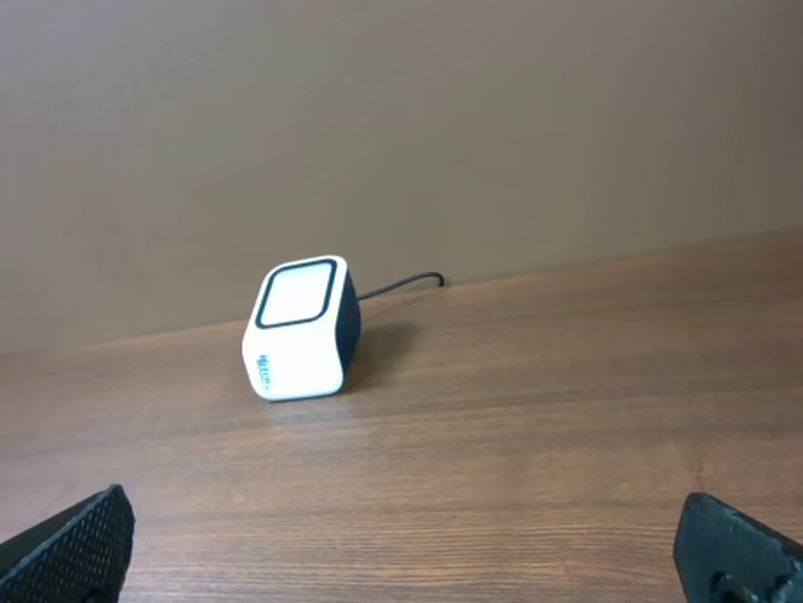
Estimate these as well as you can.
the white barcode scanner at pixel <307, 321> aperture needed (cm): 10.1
the white barcode scanner at pixel <307, 321> camera range (cm): 49.2
